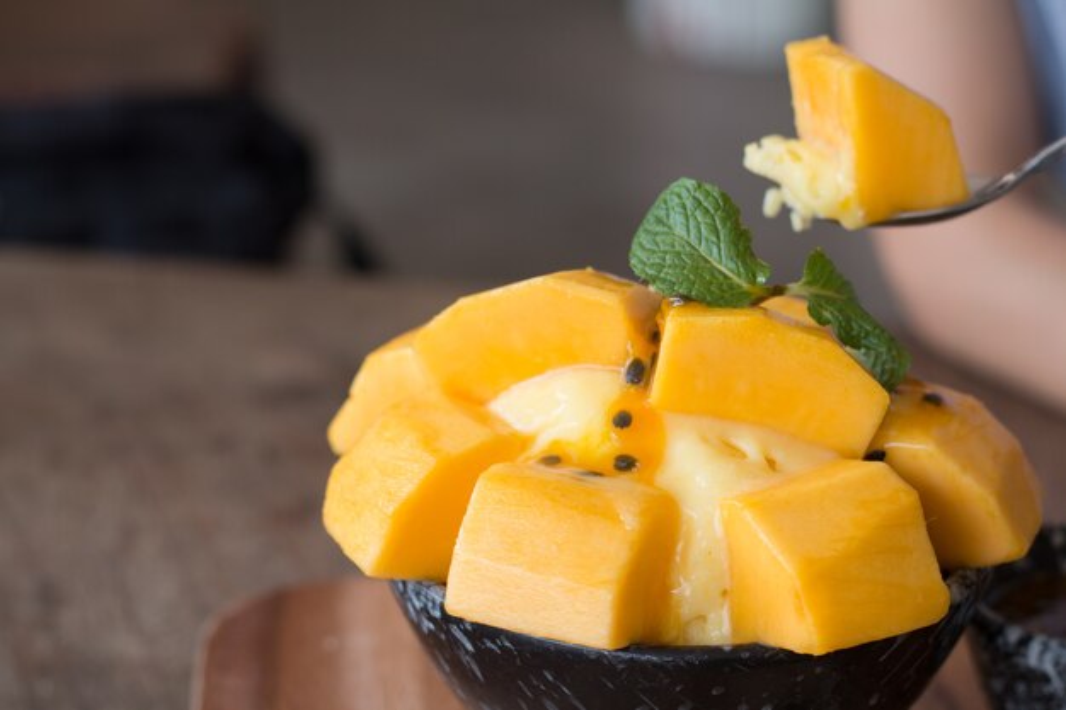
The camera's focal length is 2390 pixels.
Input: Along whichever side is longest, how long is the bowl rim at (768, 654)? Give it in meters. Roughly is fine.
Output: about 0.13 meters
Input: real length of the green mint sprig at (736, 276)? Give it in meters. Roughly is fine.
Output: about 0.07 meters
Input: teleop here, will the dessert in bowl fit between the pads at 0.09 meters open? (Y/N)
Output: N
